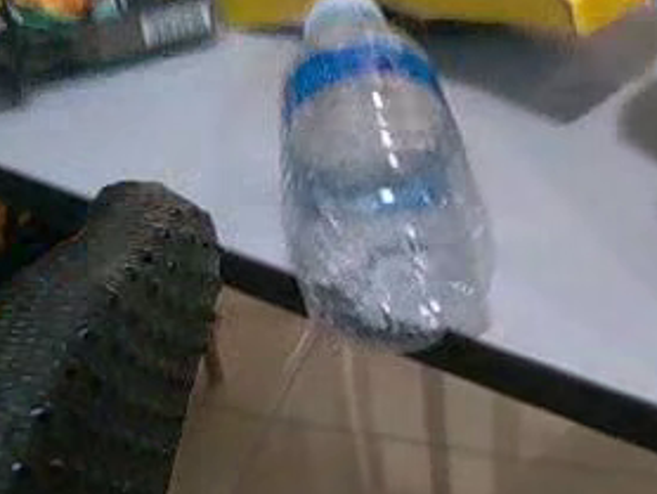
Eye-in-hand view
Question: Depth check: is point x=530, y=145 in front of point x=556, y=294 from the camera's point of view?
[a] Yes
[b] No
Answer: b

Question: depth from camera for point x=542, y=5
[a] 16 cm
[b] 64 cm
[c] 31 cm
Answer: c

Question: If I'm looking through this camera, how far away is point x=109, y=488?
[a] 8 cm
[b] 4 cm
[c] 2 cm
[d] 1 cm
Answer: a

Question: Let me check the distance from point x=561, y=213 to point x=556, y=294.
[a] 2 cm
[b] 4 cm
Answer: b

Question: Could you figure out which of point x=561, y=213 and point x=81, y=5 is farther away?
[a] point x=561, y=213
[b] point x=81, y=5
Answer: b

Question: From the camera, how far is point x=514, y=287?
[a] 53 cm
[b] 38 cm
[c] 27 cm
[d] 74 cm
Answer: c

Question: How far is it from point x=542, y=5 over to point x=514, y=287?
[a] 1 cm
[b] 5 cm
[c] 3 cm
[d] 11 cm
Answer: d

